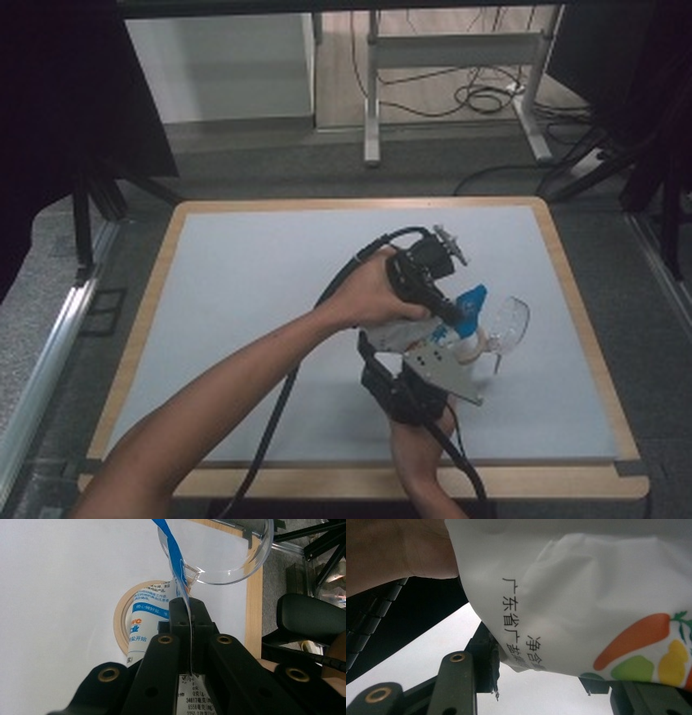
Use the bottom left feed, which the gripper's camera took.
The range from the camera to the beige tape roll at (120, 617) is 6 in.
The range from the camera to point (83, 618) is 9 in.
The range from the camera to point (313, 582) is 50 in.
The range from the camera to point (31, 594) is 9 in.
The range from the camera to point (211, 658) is 3 in.
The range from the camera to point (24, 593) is 9 in.
